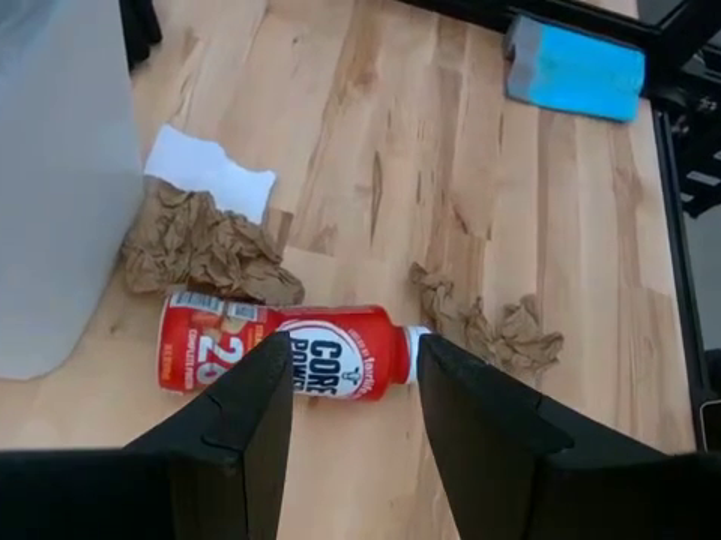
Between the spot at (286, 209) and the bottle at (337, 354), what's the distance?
156mm.
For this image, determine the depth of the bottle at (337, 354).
320mm.
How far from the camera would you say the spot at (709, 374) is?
453mm.
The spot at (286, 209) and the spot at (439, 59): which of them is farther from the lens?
The spot at (439, 59).
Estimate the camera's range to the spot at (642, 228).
513mm.
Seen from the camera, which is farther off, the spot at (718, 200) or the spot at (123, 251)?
The spot at (718, 200).
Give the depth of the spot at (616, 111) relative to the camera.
564mm.
